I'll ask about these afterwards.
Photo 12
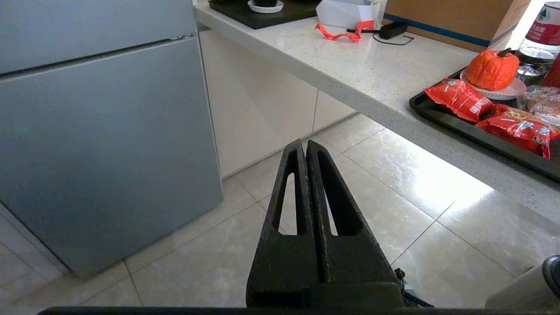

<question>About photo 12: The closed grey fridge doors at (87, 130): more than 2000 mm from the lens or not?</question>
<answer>no</answer>
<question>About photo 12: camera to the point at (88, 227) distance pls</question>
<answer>908 mm</answer>
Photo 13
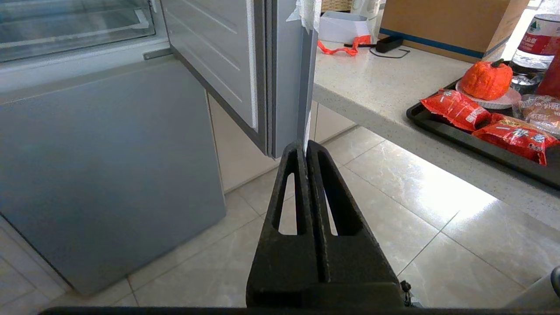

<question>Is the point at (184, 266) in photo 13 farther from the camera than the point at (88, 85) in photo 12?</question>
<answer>yes</answer>
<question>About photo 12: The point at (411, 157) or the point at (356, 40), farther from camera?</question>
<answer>the point at (411, 157)</answer>
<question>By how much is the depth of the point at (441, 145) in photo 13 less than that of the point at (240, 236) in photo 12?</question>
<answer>760 mm</answer>
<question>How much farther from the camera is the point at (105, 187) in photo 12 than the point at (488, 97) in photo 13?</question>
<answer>383 mm</answer>
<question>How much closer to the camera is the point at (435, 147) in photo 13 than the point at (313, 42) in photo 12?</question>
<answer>224 mm</answer>
